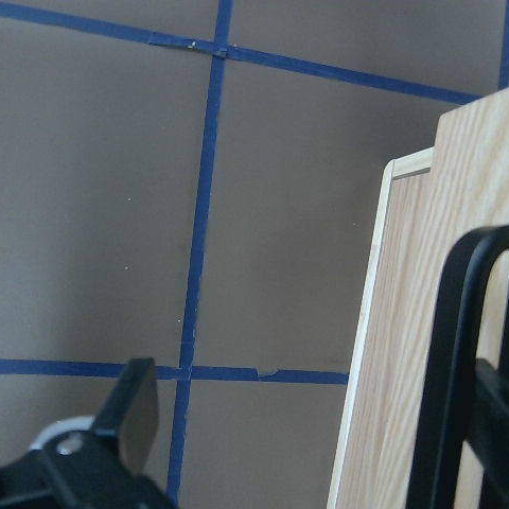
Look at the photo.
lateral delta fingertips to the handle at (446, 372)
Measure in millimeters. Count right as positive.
37
